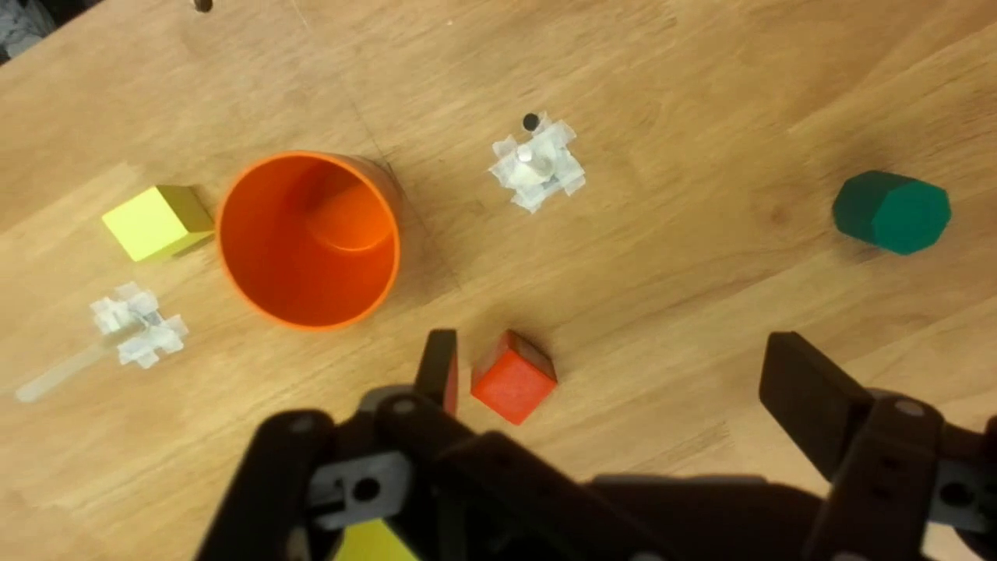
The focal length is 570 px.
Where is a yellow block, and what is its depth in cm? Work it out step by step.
Location: (160, 223)
Opposite edges: (141, 193), (176, 252)
Apparent size = √((176 - 141)² + (252 - 193)²) = 69 px
Actual size ≈ 3.4 cm
Distance from the camera = focal length × actual size / apparent size = 570 × 3.4 / 69 = 28.1 cm
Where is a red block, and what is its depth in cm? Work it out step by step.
Location: (514, 379)
Opposite edges: (489, 406), (538, 349)
Apparent size = √((538 - 489)² + (406 - 349)²) = 75 px
Actual size ≈ 4.3 cm
Distance from the camera = focal length × actual size / apparent size = 570 × 4.3 / 75 = 32.7 cm
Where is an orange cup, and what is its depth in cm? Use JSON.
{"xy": [309, 248], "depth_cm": 31.2}
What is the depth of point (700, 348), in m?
0.351
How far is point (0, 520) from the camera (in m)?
0.380
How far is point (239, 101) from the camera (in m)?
0.301
